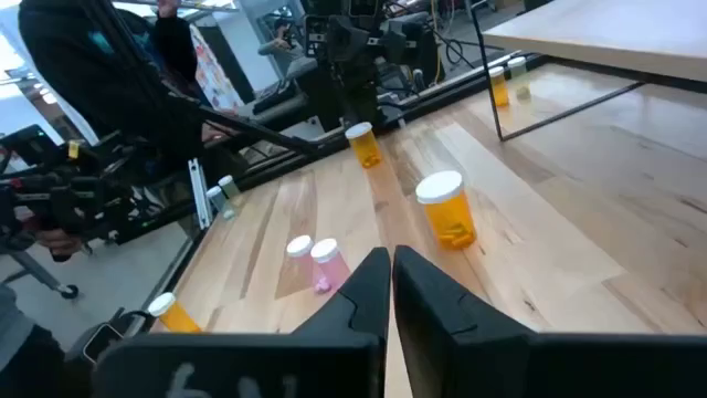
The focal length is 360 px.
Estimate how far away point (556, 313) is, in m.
0.239
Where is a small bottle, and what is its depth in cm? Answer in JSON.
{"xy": [499, 88], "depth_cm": 55.0}
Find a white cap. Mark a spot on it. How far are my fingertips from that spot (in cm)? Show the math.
Where the fingertips would meet: pixel (391, 261), depth ≈ 10.9 cm
White cap: pixel (440, 187), depth ≈ 32.0 cm
Forward = object depth − fingertip depth = 32.0 − 10.9 = 21.1 cm
Right of the fingertips ≈ 6.4 cm
Down from the fingertips ≈ -3.0 cm
Straight-line distance = √(forward² + right² + down²) = √(21.1² + 6.4² + (-3.0)²) = 22.3 cm
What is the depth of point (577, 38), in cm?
26.9
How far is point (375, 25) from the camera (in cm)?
52.1
